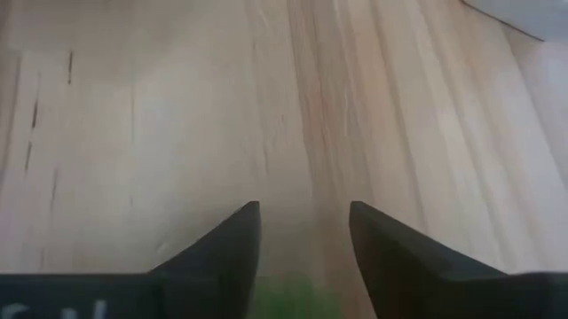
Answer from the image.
Along the camera's viewing axis, point (114,215) is 10.1 centimetres out.
The distance from the camera to point (224,289) is 6.0 centimetres.
From the viewpoint of this photo, point (30,43) is 10.9 centimetres away.
From the camera's viewpoint, the closer of point (240,83) and point (51,244) is point (51,244).
